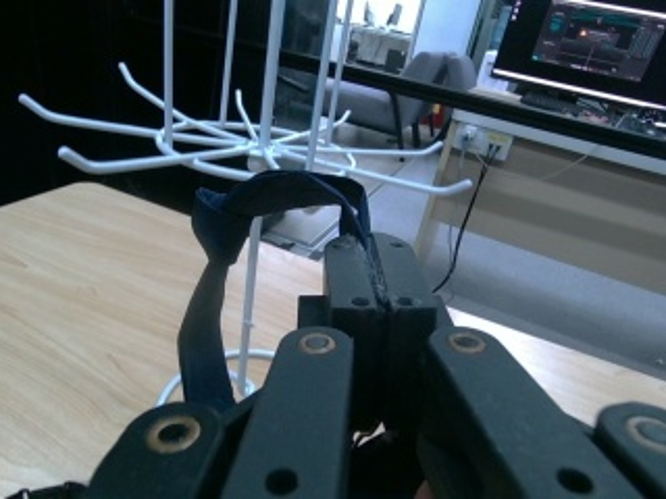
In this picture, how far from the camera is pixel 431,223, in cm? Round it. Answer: Somewhere near 158 centimetres.
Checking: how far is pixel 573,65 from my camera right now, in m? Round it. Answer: About 1.51 metres.
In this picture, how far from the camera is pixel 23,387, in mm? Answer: 318 millimetres, roughly.
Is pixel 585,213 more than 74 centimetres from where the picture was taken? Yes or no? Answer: yes
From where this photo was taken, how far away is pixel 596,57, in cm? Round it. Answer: Roughly 148 centimetres from the viewpoint.
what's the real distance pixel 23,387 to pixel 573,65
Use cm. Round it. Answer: The distance is about 173 centimetres.
